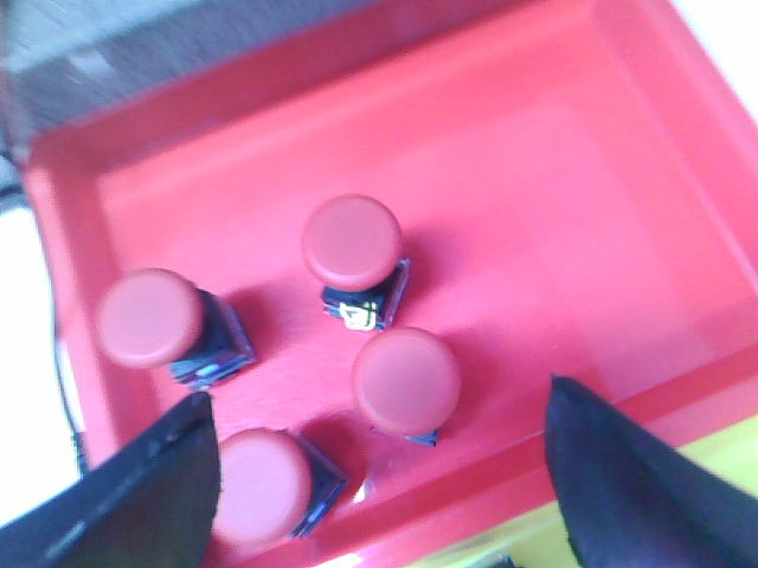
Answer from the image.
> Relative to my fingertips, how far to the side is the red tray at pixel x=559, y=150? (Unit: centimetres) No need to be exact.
Best guess: 9 centimetres right.
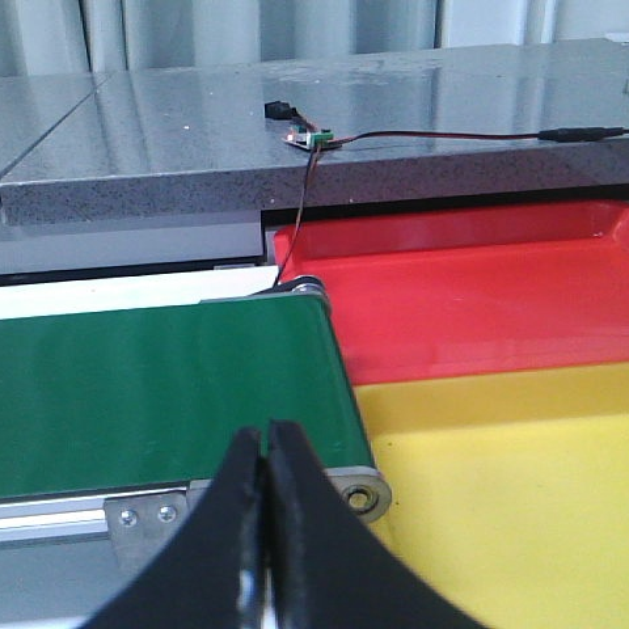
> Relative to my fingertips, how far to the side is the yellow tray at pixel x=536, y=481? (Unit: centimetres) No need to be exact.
Best guess: 14 centimetres right.
